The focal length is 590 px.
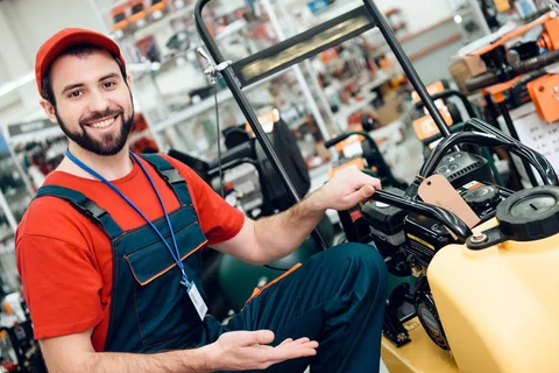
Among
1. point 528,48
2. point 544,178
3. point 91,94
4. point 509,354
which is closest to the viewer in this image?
point 509,354

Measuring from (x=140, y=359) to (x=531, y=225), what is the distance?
2.81ft

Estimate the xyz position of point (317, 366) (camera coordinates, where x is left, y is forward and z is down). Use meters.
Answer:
(-0.10, 1.55, 0.47)

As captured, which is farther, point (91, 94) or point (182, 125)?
point (182, 125)

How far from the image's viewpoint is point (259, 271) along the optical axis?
301 cm

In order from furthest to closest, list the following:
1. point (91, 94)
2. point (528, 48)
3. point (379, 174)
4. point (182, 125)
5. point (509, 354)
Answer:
point (182, 125), point (379, 174), point (528, 48), point (91, 94), point (509, 354)

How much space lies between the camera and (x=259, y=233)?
6.17 feet

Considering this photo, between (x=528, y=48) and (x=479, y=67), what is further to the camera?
(x=479, y=67)

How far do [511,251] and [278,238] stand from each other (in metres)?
0.86

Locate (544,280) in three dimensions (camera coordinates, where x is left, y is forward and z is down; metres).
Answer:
(-0.47, 1.05, 0.17)

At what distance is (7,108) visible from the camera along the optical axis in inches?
376

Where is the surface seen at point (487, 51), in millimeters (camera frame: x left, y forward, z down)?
(-936, 2693, -606)

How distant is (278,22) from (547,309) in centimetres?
452

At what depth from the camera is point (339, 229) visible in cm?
398

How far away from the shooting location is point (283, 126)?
11.7 ft

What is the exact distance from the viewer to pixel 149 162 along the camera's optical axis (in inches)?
68.7

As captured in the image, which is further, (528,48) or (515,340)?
(528,48)

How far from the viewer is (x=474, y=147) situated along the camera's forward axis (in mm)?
2206

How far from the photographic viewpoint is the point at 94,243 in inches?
55.3

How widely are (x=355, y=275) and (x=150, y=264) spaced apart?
1.71 ft

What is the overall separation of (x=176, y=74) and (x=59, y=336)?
478 centimetres

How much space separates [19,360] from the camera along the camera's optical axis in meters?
3.00

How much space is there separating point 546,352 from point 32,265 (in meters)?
1.06
